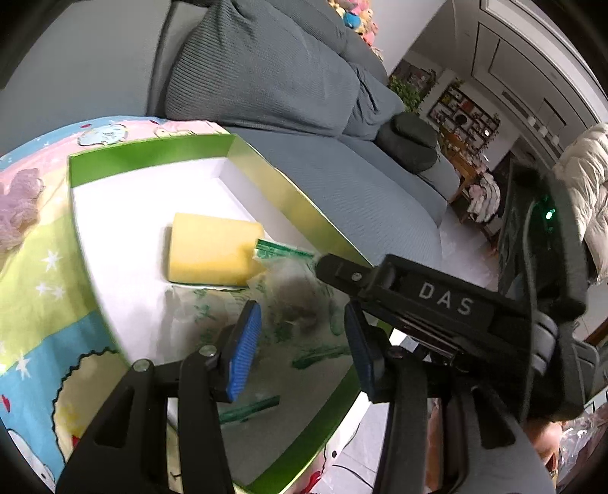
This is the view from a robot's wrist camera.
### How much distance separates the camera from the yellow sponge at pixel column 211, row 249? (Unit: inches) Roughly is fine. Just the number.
7

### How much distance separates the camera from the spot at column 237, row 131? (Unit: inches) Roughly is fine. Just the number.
18

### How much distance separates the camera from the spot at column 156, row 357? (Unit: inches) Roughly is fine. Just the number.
5

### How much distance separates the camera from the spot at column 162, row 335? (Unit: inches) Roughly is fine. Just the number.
6

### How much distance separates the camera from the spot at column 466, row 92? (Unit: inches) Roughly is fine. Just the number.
111

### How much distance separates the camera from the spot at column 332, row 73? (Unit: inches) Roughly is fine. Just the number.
24

